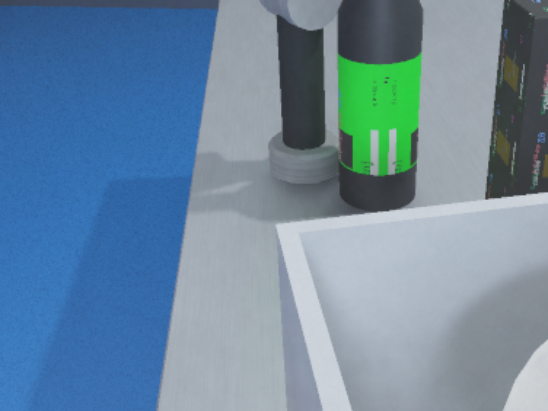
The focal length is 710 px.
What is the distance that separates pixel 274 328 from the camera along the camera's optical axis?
0.56 metres

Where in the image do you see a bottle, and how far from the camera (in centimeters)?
(379, 61), 61.1 centimeters

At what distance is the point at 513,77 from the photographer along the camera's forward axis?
54.3 centimetres

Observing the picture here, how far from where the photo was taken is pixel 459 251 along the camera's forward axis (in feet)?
1.25

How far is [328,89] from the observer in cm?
95.9

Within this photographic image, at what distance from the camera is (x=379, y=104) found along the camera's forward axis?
632 millimetres

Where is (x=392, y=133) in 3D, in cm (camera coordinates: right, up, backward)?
(10.8, 6.6, -64.7)

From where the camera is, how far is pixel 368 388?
422mm

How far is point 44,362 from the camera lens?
5.269 ft

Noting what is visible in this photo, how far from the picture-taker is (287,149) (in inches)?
28.99
